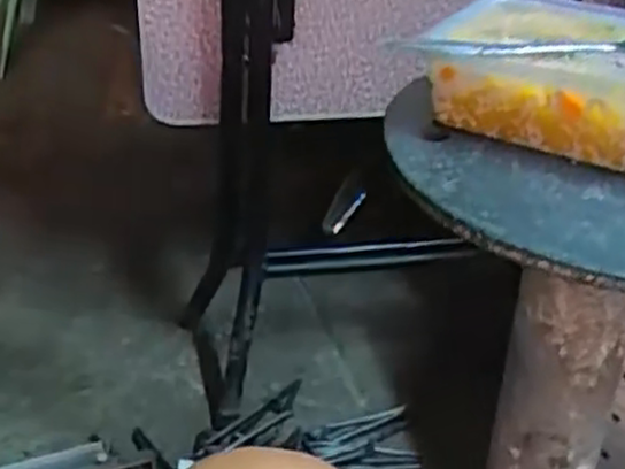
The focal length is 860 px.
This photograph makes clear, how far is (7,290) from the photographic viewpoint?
1248 mm

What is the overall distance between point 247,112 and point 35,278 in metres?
0.579

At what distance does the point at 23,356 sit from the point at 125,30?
2.855 ft

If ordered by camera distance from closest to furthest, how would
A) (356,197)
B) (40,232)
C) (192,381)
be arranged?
1. (192,381)
2. (356,197)
3. (40,232)

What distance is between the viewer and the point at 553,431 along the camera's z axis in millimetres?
463

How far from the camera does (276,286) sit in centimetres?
120.3

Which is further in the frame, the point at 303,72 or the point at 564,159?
the point at 303,72

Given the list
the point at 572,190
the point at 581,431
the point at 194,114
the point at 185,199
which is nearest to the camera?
the point at 572,190

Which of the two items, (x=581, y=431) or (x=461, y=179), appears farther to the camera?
(x=581, y=431)

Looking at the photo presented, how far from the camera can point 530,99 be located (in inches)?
14.40

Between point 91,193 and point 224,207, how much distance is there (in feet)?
0.975

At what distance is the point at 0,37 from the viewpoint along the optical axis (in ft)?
5.709

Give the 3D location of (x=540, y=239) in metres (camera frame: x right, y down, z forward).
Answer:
(0.085, 0.002, 0.321)

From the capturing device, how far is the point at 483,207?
13.33 inches

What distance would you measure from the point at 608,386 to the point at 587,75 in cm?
17.5

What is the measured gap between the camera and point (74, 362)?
1.117m

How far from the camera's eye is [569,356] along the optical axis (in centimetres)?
43.1

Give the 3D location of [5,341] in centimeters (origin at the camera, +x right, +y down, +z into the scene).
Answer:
(-41.2, 14.3, 115.6)

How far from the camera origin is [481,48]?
376 millimetres

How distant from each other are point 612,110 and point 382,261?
0.691 m

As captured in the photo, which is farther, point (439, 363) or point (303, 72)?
point (439, 363)

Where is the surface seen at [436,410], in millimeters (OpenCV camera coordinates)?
(148, 210, 1033)

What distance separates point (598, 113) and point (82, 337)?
941 millimetres
